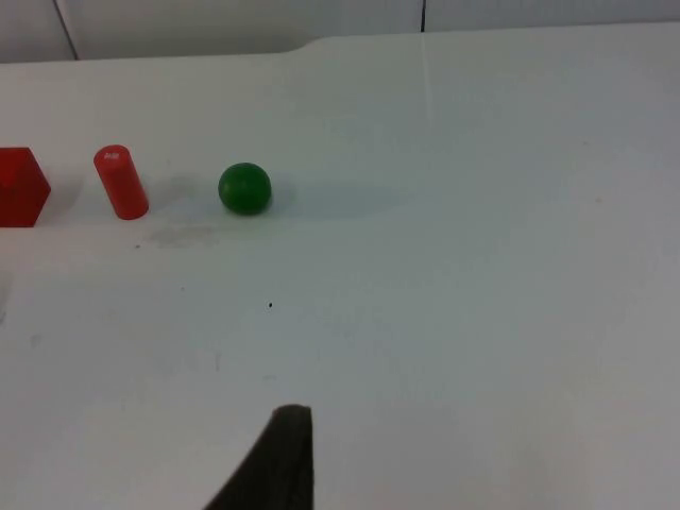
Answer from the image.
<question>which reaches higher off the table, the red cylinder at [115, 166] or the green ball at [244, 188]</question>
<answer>red cylinder</answer>
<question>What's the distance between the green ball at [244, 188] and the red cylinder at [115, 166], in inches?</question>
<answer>4.0</answer>
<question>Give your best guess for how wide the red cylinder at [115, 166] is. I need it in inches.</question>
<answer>1.1</answer>
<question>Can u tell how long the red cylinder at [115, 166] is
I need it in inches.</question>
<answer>2.5</answer>
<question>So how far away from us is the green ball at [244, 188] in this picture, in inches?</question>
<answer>20.7</answer>
